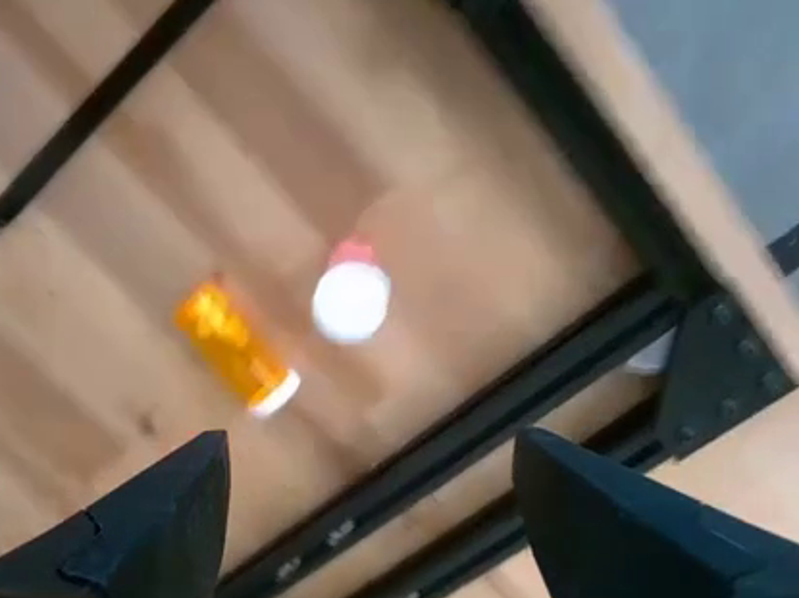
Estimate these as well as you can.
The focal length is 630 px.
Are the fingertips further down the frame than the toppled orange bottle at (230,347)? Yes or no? Yes.
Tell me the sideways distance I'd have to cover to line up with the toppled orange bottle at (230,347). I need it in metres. To line the gripper up with the toppled orange bottle at (230,347), it needs to move 0.053 m left.
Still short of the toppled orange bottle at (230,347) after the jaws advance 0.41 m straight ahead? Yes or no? no
